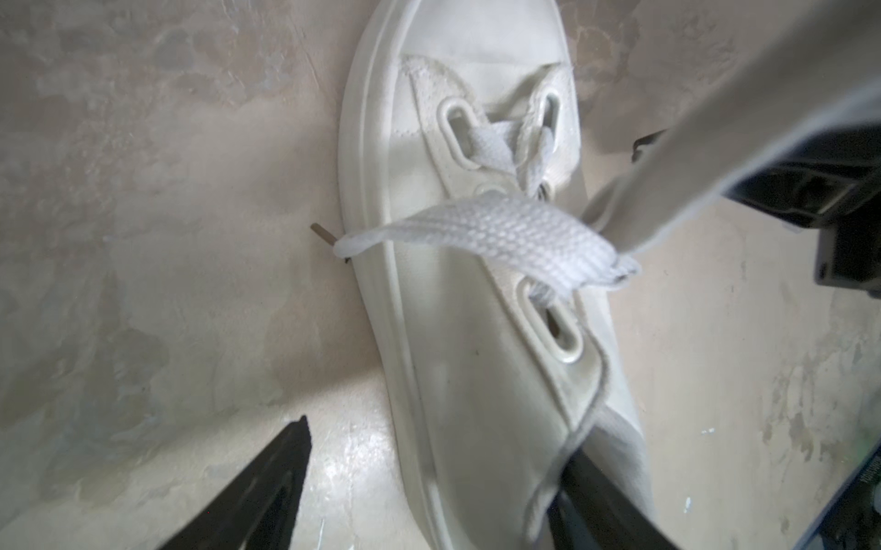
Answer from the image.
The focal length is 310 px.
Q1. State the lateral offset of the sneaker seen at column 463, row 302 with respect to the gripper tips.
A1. 1.3 cm to the right

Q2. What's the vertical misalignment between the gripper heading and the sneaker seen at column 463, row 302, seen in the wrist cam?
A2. 3.8 cm up

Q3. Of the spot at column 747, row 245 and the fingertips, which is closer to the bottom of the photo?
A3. the fingertips

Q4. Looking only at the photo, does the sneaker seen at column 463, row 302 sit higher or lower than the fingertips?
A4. higher

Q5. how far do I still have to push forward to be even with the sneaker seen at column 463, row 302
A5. 1.5 cm

